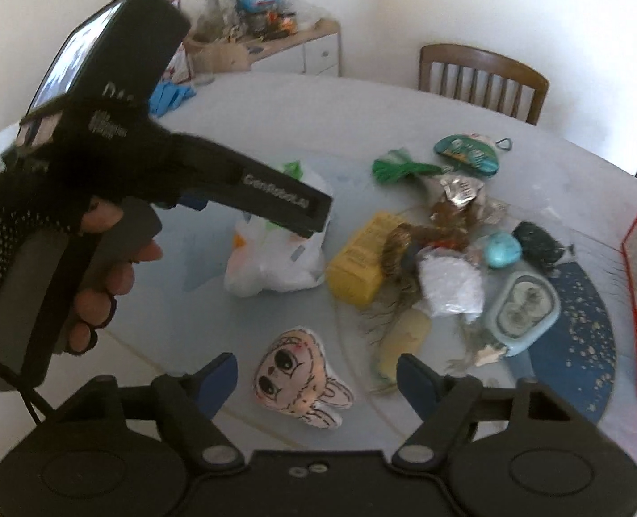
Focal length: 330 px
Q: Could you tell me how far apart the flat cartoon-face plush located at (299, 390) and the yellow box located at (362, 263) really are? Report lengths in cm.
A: 9.5
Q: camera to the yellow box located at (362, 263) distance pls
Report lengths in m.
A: 0.221
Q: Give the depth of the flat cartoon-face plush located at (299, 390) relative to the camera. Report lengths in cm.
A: 16.5
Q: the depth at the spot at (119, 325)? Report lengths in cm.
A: 23.0
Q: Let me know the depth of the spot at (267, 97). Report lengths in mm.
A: 546
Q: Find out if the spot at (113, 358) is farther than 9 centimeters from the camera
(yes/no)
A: yes
